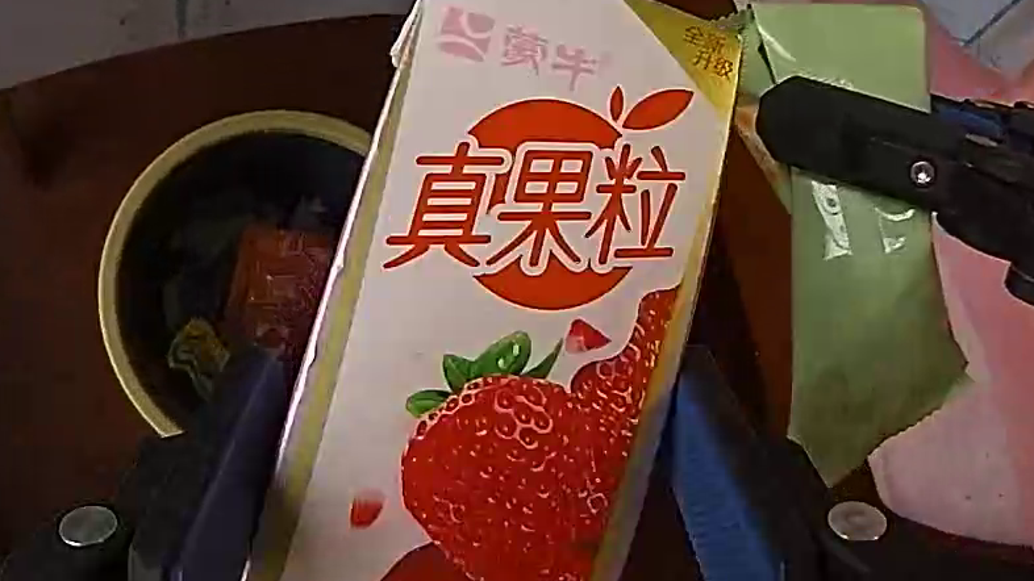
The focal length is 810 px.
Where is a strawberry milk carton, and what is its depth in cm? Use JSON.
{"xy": [472, 427], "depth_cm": 10.0}
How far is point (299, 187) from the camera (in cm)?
61.2
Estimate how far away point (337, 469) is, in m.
0.097
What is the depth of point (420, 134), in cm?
11.0
